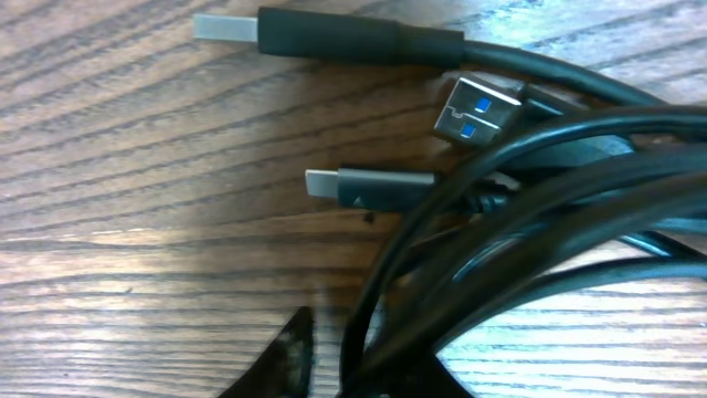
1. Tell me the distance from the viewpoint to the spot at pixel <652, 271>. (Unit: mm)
The camera is 82 millimetres from the spot at pixel <652, 271>.
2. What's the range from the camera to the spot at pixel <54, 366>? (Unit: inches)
The spot at pixel <54, 366> sits about 4.7 inches away.
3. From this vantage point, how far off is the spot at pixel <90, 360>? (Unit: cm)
It's about 11.7 centimetres away.
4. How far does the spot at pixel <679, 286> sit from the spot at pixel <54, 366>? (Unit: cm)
Roughly 18.6 centimetres in a straight line.
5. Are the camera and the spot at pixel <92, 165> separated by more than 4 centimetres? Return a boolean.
True
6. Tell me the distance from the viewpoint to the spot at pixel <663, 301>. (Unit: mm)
Looks like 86 millimetres.
